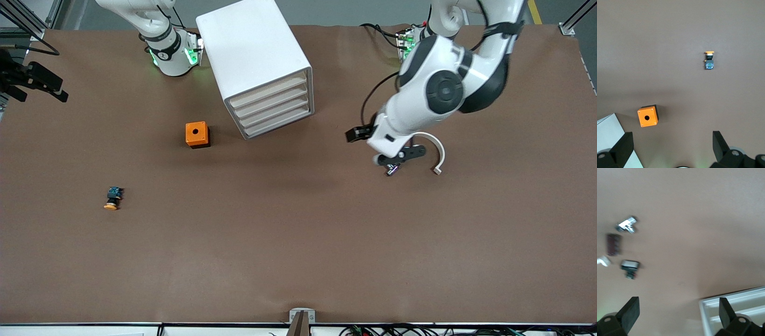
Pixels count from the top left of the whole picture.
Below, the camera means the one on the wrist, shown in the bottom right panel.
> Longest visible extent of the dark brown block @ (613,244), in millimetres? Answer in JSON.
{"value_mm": 64}
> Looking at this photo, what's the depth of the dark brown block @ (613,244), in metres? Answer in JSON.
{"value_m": 0.383}
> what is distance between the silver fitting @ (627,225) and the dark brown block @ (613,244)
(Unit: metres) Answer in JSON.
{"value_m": 0.071}
